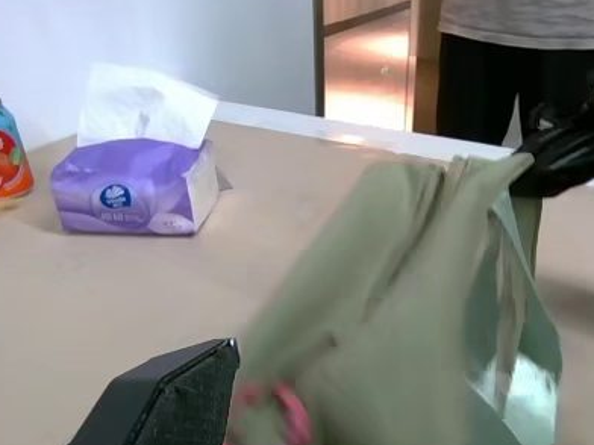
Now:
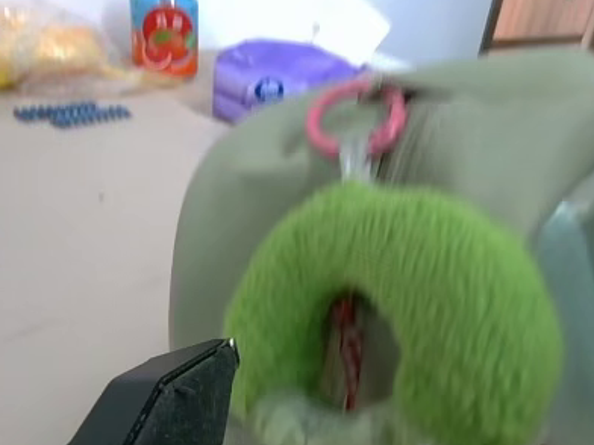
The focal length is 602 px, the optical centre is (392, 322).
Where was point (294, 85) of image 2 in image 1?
[139, 185]
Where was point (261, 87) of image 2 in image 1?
[105, 194]
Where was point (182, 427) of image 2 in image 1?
on the gripper
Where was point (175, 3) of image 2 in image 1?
out of view
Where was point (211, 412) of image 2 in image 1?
on the gripper
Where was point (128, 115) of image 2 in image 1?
out of view
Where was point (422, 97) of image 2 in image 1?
moved
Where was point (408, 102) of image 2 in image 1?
moved
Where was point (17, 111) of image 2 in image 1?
out of view
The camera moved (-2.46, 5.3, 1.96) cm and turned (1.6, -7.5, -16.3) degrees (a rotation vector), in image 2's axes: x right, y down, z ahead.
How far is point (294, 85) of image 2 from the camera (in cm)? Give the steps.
Match in image 1: (139, 185)
Lens distortion: small
With the camera's turn undone = (139, 185) rotated by (-1.6, 7.5, 16.3) degrees = (271, 156)
Parallax in y = 156 - 85 = 71 px
Pixels from centre = 156 - 322 = -166 px
Depth = (focal length * move down - pixels from centre * move ahead) / parallax = (602 * 5.3 - (-166) * 1.96) / 71 = (3190.6 - (-325.36)) / 71 = 3515.96 / 71 = 49.5 cm
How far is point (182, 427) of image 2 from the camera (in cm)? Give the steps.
Match in image 1: it moves with the camera, so can't triangulate
Depth ≈ 7.8 cm
